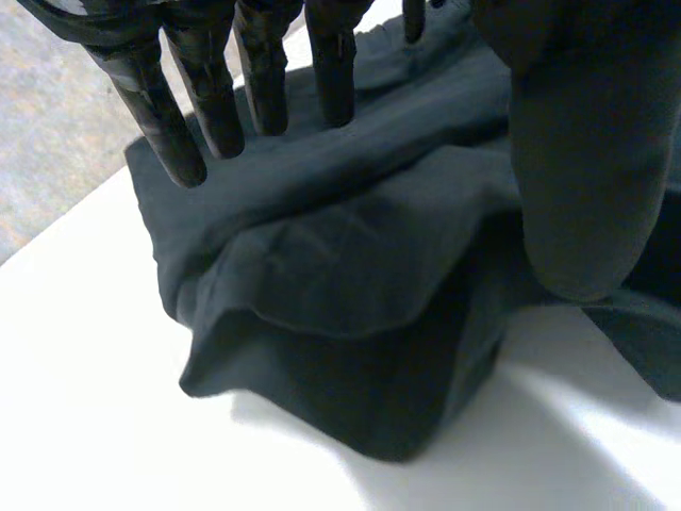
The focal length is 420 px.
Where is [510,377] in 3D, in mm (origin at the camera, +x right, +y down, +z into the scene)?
(113, 79, 279)

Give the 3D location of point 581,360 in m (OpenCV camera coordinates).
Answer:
(0.158, 0.067, 0.274)

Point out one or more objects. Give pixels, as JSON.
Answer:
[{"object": "fabric", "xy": [341, 298]}]

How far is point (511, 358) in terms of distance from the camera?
0.937ft

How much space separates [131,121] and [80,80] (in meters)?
0.087

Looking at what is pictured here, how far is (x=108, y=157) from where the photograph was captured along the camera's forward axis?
27.11 inches

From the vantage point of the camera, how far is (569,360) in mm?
275

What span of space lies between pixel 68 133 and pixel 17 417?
0.454 meters

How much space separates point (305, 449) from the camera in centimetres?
28.3

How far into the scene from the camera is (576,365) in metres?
0.272

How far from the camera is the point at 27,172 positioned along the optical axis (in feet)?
2.117

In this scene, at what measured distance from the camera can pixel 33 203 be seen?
0.667m

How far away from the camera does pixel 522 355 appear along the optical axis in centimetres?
28.5
